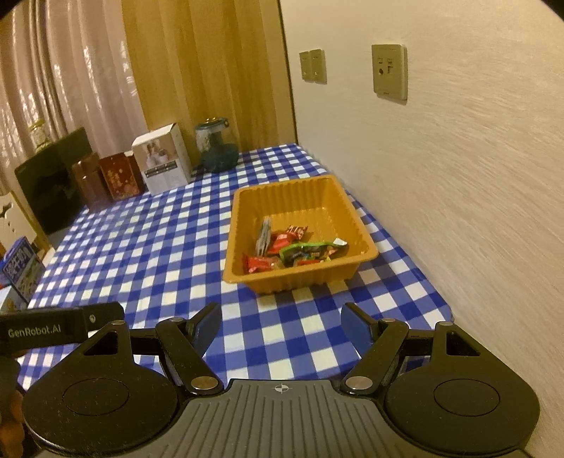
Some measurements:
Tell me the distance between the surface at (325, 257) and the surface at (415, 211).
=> ~16 centimeters
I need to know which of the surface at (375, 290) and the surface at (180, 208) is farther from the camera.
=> the surface at (180, 208)
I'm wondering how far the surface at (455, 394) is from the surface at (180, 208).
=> ~70 centimeters
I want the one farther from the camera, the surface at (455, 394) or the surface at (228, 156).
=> the surface at (228, 156)
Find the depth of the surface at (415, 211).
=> ~37 centimeters
